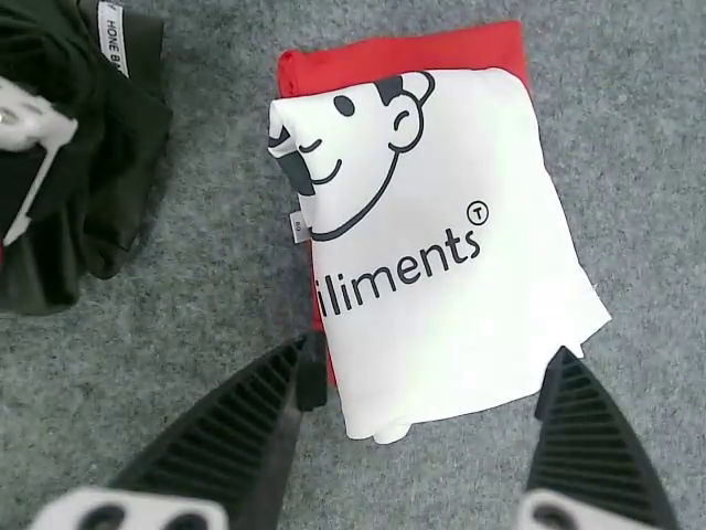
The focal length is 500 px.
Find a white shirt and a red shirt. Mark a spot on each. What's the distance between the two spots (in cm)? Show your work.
White shirt: at (441, 221), depth ≈ 23.6 cm
Red shirt: at (419, 50), depth ≈ 26.7 cm
Gap in the image plane ≈ 9.5 cm
Depth gap = 26.7 − 23.6 = 3.1 cm
Straight-line distance = √(gap in the image plane² + depth gap²) = √(9.5² + 3.1²) = 10.0 cm
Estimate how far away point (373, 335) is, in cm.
22.9
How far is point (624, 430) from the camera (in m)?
0.09
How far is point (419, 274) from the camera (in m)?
0.24
